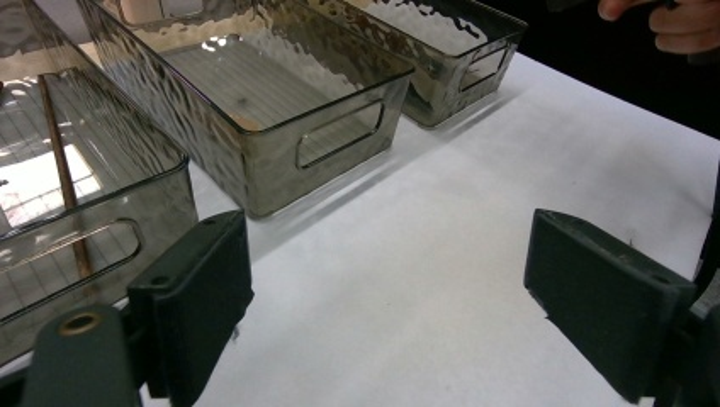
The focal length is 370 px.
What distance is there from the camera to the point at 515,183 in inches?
12.95

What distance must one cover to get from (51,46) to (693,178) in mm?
611

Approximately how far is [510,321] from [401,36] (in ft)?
0.832

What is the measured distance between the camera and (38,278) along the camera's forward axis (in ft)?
0.666

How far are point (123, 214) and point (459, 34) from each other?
0.415 meters

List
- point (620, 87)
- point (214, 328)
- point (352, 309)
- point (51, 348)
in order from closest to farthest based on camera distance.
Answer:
point (51, 348), point (214, 328), point (352, 309), point (620, 87)

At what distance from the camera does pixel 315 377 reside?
0.635 feet

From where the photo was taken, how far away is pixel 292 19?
0.359m

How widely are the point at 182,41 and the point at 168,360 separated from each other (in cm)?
42.1

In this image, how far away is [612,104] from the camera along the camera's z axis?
1.543ft

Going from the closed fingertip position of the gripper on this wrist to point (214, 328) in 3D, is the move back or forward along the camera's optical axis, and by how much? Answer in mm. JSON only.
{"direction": "back", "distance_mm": 37}

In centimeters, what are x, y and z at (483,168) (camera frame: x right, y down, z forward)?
(11.3, -3.2, 33.7)

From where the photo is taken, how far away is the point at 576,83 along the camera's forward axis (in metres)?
0.496

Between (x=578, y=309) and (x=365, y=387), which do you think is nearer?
(x=578, y=309)

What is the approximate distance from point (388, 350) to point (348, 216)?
101 mm

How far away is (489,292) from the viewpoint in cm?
24.6

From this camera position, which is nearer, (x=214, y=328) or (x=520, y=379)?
(x=214, y=328)

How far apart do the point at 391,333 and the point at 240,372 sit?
85 millimetres

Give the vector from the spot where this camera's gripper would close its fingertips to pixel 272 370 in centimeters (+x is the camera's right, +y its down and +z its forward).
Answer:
(-5.5, 8.0, 7.9)

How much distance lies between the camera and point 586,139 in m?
0.399

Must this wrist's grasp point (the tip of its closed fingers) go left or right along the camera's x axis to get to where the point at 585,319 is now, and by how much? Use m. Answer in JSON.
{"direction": "right", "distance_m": 0.038}

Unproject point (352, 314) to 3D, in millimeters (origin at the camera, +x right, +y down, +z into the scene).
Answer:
(-5, 66, 221)

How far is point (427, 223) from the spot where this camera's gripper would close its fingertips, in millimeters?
172

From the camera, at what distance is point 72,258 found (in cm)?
21.4

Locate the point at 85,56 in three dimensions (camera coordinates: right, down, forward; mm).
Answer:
(-174, -93, 231)

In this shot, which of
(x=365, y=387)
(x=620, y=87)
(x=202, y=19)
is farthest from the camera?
(x=620, y=87)
